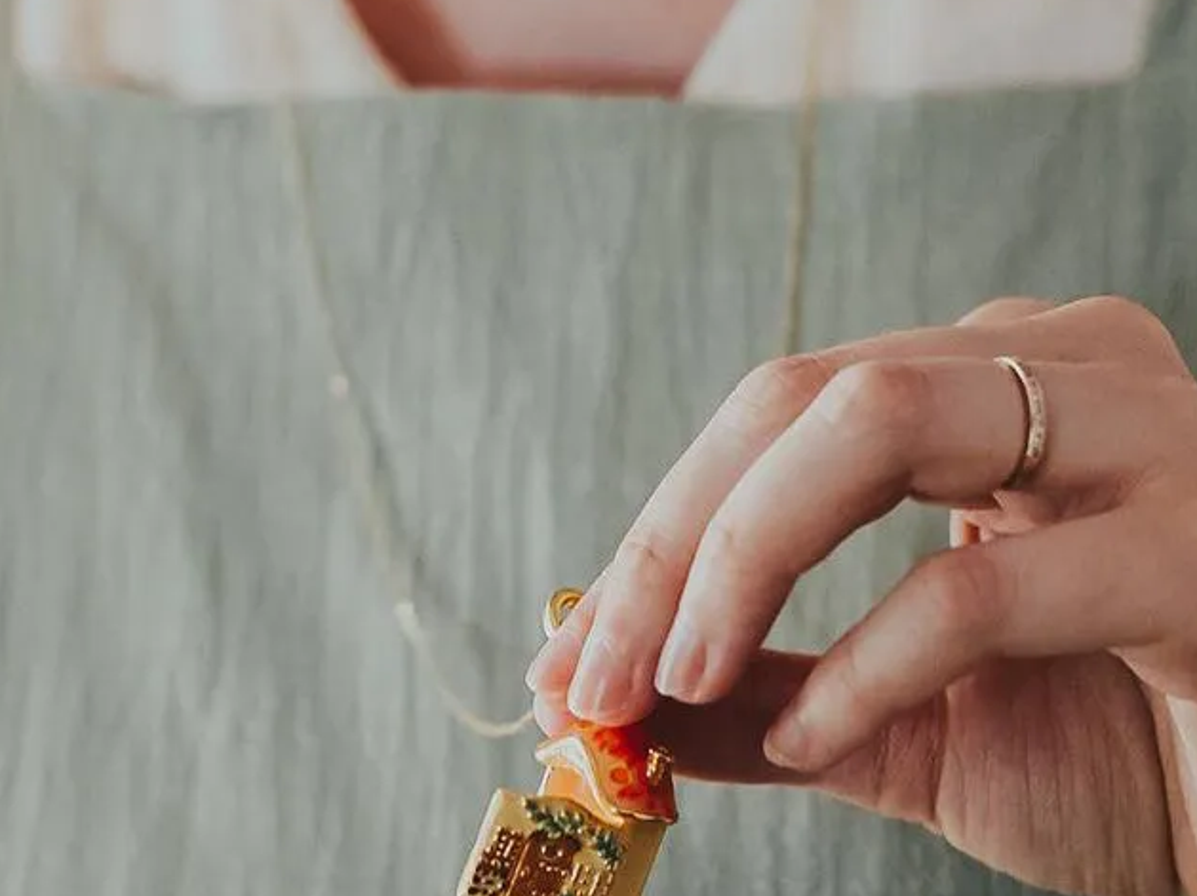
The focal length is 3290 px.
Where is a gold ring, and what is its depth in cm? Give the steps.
Location: (1034, 423)
Edges: (1017, 356), (1026, 487)
Apparent size = √((1026 - 1017)² + (487 - 356)²) = 131 px
Real size ≈ 1.7 cm
Depth = focal length × real size / apparent size = 3290 × 1.7 / 131 = 42.7 cm
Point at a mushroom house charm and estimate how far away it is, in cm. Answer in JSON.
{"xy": [577, 864], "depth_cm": 47.3}
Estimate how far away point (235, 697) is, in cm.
52.9
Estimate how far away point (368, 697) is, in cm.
52.8
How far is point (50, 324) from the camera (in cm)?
54.0
